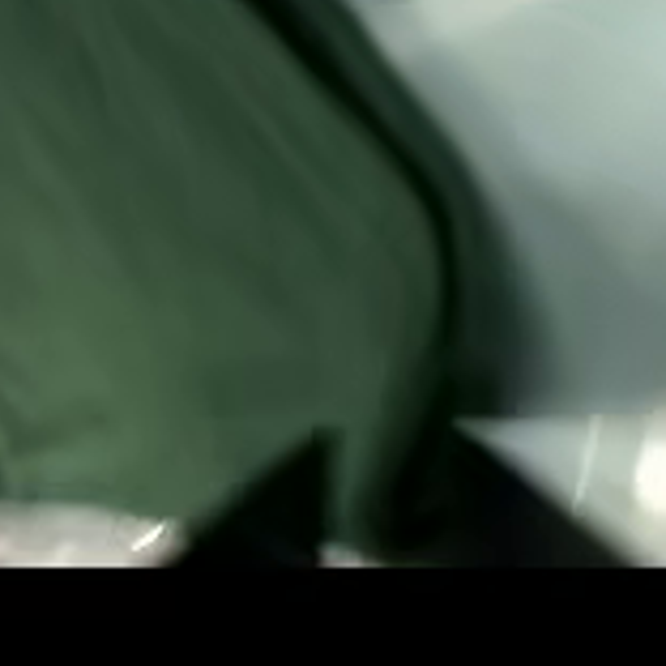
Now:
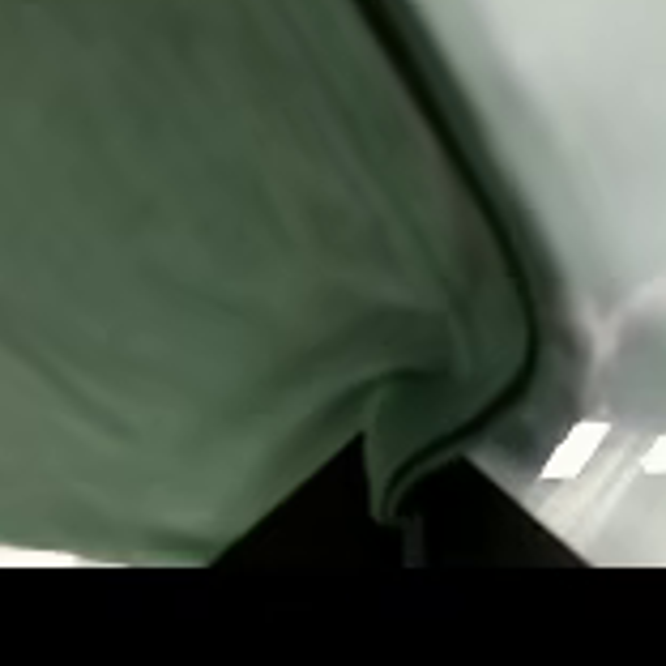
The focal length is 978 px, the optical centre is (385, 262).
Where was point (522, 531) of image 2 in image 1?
on the gripper
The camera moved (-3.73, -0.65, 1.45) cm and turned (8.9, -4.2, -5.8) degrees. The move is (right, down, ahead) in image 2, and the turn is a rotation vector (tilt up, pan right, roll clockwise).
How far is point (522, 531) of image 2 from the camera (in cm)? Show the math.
Match in image 1: it moves with the camera, so can't triangulate
Depth by eye ≈ 14.2 cm
